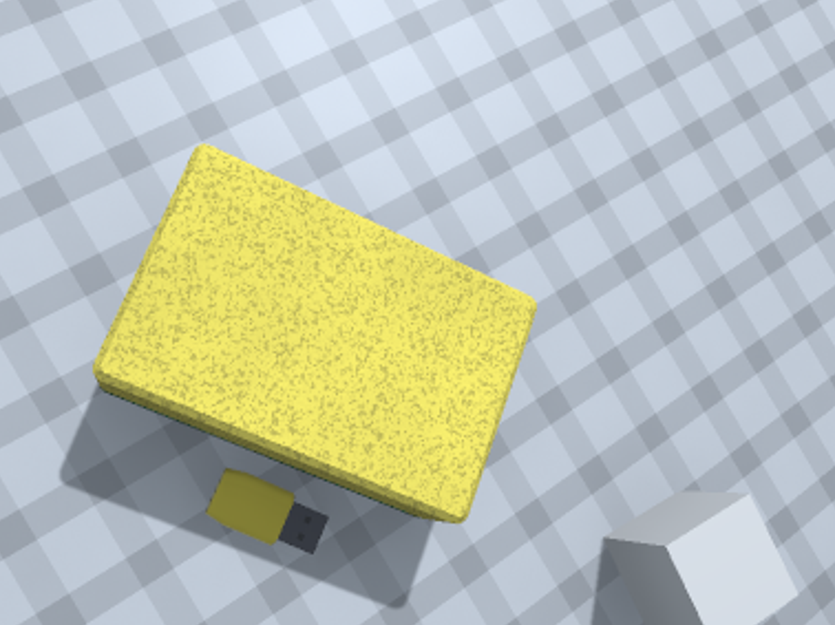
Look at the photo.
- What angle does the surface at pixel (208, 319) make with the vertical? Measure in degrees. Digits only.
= 90
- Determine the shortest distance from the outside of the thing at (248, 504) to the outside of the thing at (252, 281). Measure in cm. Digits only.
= 0.6
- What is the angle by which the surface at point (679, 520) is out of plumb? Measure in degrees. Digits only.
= 0
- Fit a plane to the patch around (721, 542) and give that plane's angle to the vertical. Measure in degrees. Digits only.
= 90
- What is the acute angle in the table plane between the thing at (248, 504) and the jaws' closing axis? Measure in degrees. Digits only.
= 23
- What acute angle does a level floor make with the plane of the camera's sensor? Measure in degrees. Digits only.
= 22
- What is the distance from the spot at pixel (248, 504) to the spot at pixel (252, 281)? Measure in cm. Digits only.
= 6.6
